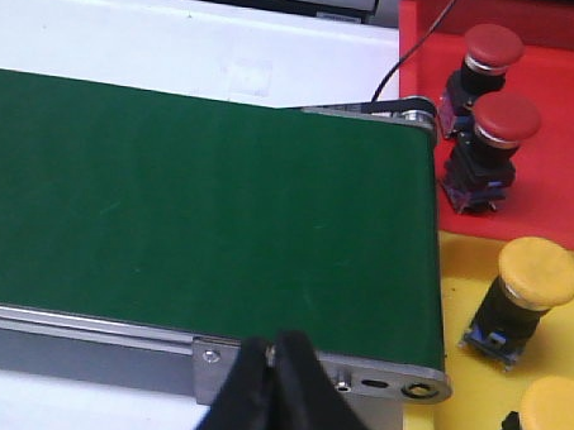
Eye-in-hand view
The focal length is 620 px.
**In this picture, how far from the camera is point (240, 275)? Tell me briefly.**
Somewhere near 290 millimeters.

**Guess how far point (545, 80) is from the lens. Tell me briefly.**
501 millimeters, roughly.

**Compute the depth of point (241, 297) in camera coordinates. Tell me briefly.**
Roughly 283 millimeters from the viewpoint.

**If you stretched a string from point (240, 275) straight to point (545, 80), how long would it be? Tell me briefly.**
Straight line: 336 millimeters.

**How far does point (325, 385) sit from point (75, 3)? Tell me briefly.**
About 508 millimeters apart.

